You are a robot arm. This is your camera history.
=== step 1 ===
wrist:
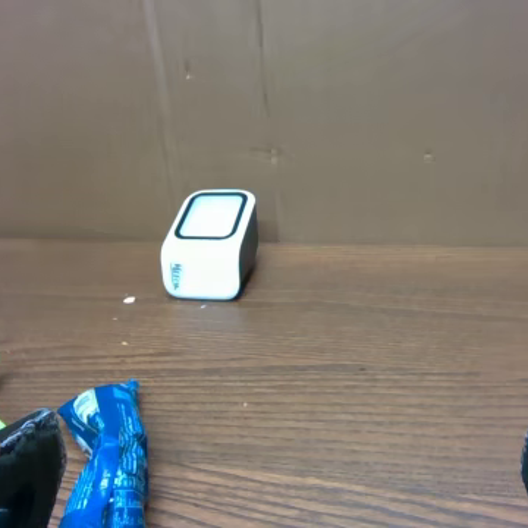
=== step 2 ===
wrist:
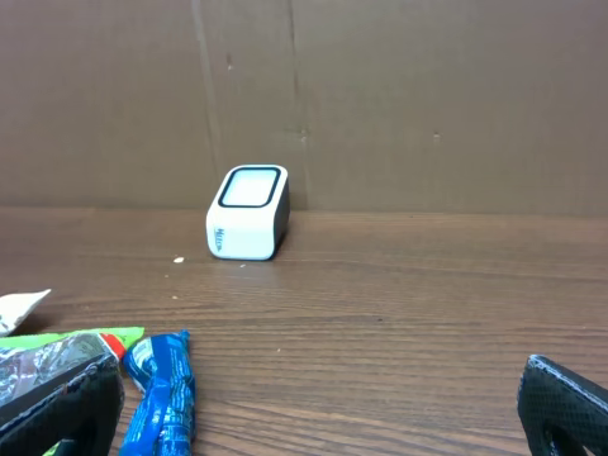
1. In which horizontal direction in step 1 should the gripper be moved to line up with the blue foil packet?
left
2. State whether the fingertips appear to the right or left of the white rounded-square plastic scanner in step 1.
right
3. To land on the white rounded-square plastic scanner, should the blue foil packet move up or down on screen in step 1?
up
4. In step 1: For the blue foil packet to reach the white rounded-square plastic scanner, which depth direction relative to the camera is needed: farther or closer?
farther
